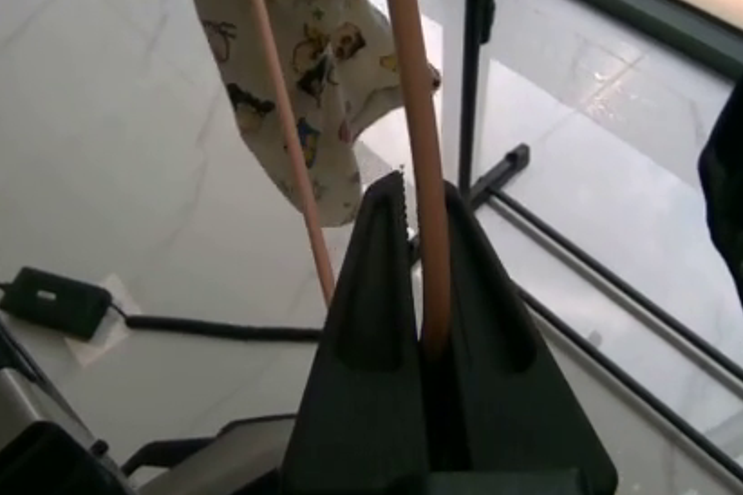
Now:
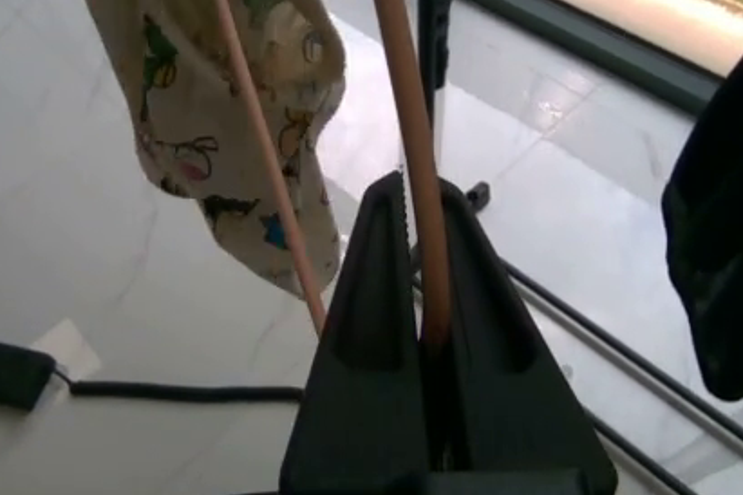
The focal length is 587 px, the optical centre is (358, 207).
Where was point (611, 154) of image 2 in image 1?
[655, 121]
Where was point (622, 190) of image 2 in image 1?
[665, 155]
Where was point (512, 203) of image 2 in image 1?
[552, 166]
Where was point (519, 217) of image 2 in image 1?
[559, 180]
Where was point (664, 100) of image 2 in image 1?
[714, 70]
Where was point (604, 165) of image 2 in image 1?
[647, 131]
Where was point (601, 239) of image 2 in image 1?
[639, 203]
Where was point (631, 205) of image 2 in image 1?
[674, 169]
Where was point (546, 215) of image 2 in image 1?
[586, 179]
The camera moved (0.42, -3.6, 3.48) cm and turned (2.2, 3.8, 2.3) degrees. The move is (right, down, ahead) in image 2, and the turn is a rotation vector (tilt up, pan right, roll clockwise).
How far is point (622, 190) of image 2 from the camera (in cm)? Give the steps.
In image 1: (665, 155)
Lens distortion: small
Corrected for the turn = (665, 155) rotated by (-2.2, -3.8, -2.3) degrees = (614, 168)
Parallax in y = 168 − 190 = -22 px
Pixels from centre = 168 − 207 = -39 px
Depth = (focal length × move down − pixels from centre × move ahead) / parallax = (587 × (-3.6) − (-39) × 3.48) / (-22) = (-2113.2 − (-135.72)) / (-22) = -1977.48 / (-22) = 89.9 cm
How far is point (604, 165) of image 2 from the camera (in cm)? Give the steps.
In image 1: (647, 131)
Lens distortion: small
Corrected for the turn = (647, 131) rotated by (-2.2, -3.8, -2.3) degrees = (596, 145)
Parallax in y = 145 − 165 = -20 px
Pixels from centre = 145 − 207 = -62 px
Depth = (focal length × move down − pixels from centre × move ahead) / parallax = (587 × (-3.6) − (-62) × 3.48) / (-20) = (-2113.2 − (-215.76)) / (-20) = -1897.44 / (-20) = 94.9 cm
